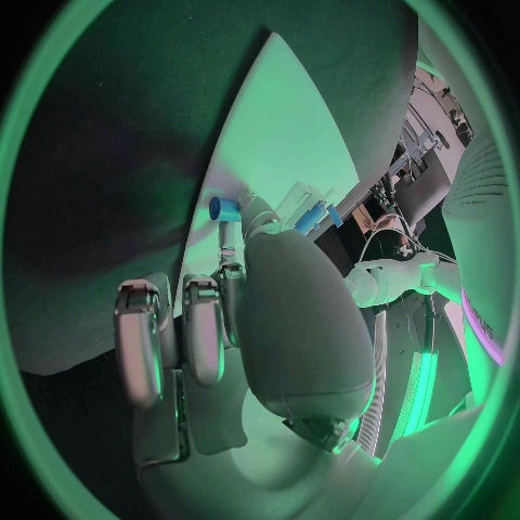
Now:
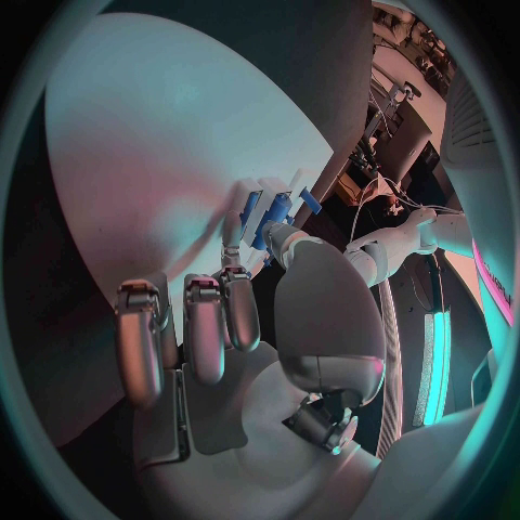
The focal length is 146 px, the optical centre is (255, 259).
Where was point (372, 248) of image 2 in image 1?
[376, 272]
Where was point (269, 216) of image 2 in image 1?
[309, 213]
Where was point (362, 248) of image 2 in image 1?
[368, 270]
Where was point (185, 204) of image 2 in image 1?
[269, 183]
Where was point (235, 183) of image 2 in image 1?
[296, 182]
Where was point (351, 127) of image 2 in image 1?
[377, 163]
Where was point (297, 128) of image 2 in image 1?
[340, 158]
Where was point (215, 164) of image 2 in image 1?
[293, 165]
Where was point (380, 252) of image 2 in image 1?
[383, 278]
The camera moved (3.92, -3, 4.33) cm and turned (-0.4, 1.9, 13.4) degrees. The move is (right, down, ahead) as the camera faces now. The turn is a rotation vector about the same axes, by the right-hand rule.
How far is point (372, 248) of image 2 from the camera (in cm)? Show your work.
In image 1: (376, 272)
Lens distortion: too large to triangulate
Depth by eye ≈ 31.9 cm
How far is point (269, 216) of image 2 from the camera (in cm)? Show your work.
In image 1: (309, 213)
Lens distortion: too large to triangulate
Depth by eye ≈ 14.1 cm
